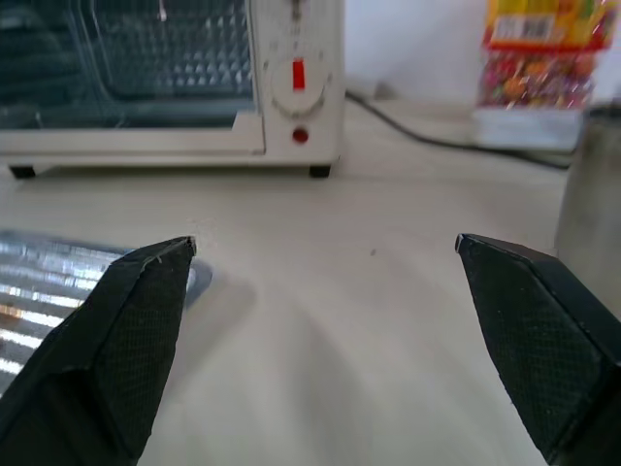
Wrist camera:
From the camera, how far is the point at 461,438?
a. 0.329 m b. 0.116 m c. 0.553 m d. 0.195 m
b.
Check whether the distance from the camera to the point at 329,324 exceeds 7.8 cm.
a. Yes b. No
a.
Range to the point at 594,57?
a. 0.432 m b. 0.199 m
a.
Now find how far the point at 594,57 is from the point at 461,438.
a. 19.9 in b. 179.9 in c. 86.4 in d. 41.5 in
a.
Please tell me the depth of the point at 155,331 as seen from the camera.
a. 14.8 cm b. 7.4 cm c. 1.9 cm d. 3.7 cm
b.
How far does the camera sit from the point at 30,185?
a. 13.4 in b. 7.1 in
a.
